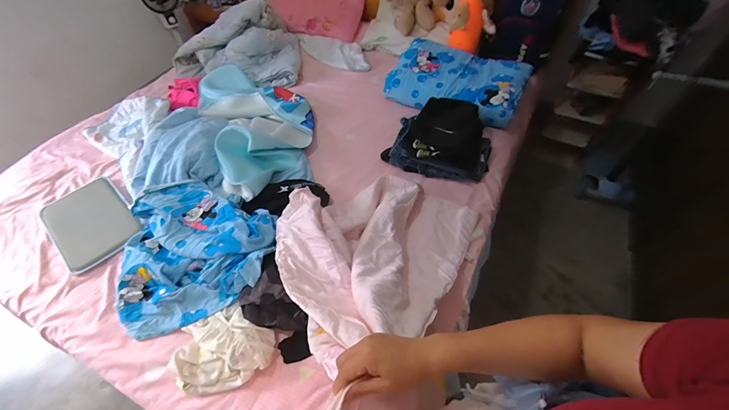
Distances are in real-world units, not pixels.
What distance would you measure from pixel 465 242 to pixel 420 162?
1.136ft

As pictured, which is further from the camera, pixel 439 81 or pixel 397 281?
pixel 439 81

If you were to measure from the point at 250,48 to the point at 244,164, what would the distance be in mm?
844

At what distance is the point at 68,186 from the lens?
1.231 metres

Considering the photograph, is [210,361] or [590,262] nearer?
[210,361]

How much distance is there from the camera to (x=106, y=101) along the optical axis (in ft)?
7.190

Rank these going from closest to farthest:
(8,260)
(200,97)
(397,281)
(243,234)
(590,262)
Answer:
(397,281)
(243,234)
(8,260)
(200,97)
(590,262)

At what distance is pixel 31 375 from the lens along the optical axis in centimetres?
130.0

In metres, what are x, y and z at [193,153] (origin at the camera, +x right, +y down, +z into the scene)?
(-0.600, -0.179, 1.101)

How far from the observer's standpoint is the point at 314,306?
63.8 cm

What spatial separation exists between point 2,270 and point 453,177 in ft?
5.131

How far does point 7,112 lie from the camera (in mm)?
1807

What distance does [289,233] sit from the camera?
88.7 centimetres

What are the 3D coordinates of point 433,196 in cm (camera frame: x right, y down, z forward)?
(24.4, -3.2, 111.6)

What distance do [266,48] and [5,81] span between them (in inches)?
59.63

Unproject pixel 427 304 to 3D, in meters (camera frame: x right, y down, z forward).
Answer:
(0.147, 0.233, 0.735)

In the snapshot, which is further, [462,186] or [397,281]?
[462,186]

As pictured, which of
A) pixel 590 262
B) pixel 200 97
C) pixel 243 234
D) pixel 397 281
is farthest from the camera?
pixel 590 262

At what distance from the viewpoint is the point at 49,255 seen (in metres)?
1.031

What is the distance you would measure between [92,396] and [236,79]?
1463 mm

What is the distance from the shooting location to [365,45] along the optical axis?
1810 mm

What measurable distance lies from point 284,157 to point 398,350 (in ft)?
3.145

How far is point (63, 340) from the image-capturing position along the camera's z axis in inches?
35.51
